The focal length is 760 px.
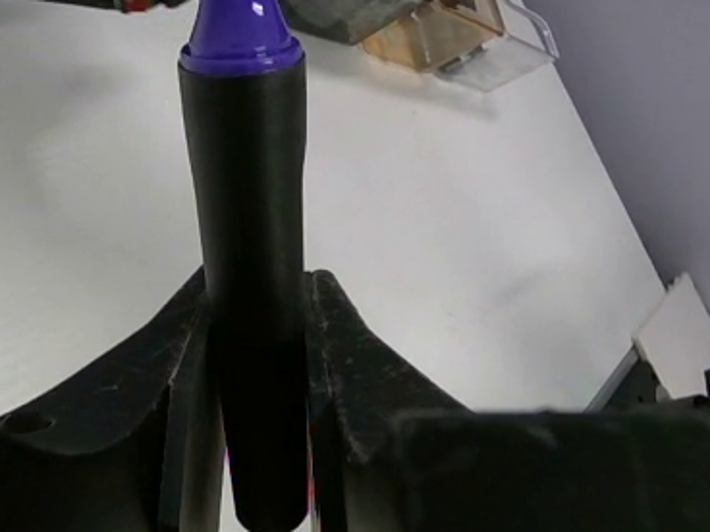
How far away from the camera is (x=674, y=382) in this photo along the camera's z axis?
0.677 meters

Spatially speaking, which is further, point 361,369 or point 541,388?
point 541,388

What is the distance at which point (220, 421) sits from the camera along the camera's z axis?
3.52 inches

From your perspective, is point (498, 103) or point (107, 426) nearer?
point (107, 426)

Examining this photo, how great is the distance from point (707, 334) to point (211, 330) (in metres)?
0.761

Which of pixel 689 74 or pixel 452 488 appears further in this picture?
pixel 689 74

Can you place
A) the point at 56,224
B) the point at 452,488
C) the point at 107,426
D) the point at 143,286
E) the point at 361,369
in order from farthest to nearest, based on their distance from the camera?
the point at 143,286, the point at 56,224, the point at 361,369, the point at 107,426, the point at 452,488

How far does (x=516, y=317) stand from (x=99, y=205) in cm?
31.0

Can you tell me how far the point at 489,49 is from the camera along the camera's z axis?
0.523 meters

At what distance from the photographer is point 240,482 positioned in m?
0.106

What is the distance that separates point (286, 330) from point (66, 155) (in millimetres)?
225

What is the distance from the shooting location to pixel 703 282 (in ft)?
2.608

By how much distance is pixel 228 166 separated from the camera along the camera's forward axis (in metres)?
0.093

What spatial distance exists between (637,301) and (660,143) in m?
0.186

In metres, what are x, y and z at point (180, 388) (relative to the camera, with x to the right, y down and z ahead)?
(-0.020, 0.014, 0.088)

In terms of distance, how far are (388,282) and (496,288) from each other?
0.115m

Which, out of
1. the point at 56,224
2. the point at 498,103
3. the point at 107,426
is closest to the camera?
the point at 107,426

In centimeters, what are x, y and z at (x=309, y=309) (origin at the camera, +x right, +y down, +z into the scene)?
(-0.7, 0.7, 11.7)

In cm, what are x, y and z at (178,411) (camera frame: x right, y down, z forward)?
(-1.9, 1.6, 8.2)

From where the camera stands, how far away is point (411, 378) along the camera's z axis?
8.9cm

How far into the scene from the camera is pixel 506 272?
532 mm

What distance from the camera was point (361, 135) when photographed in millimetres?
457
